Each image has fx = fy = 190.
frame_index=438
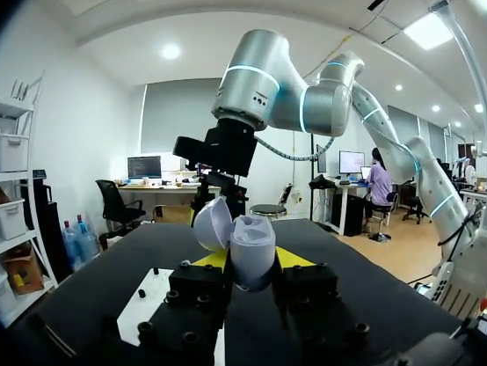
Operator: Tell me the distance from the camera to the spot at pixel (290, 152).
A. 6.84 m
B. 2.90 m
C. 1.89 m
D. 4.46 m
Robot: B
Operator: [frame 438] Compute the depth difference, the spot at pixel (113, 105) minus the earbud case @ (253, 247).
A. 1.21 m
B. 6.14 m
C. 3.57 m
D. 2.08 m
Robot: D
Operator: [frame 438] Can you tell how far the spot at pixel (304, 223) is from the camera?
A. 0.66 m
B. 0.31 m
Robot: A
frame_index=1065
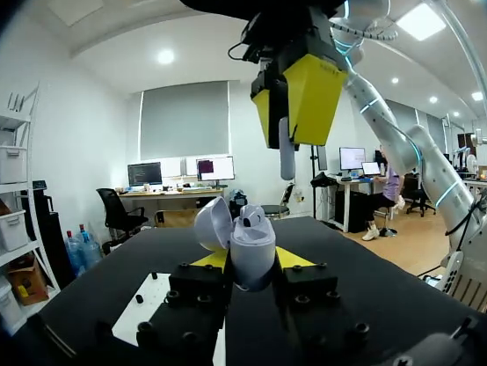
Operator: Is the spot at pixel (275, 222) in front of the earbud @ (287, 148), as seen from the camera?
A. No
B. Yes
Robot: A
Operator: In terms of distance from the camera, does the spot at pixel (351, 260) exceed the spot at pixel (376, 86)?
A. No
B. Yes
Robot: A
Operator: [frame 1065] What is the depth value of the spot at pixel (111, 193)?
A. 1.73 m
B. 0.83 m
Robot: A
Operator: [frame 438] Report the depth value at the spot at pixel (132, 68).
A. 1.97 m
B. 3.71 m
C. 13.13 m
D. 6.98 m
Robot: A
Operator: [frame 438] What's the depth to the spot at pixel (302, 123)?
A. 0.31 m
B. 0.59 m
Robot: A
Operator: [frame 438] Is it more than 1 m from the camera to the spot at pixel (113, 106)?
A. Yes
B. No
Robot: A
